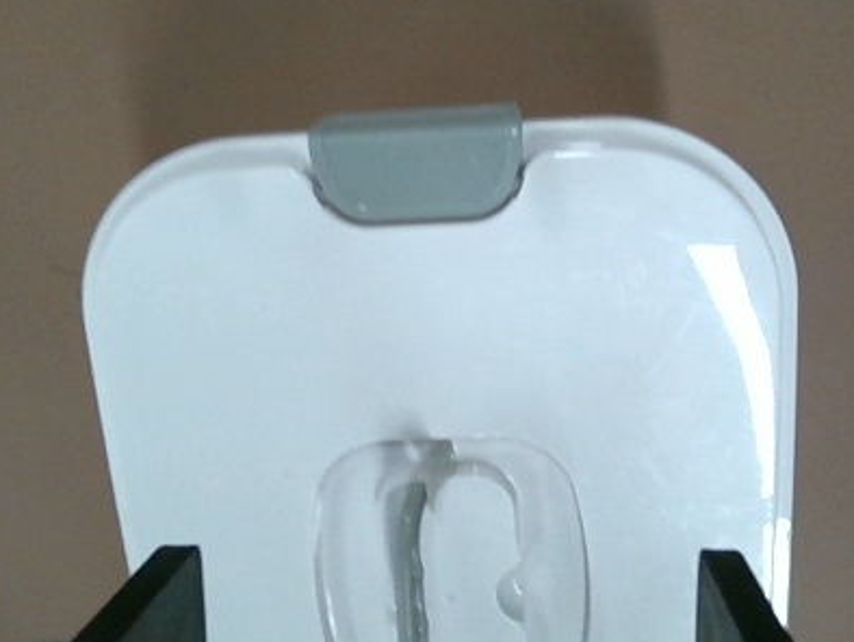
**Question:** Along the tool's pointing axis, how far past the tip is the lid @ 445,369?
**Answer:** 4.4 inches

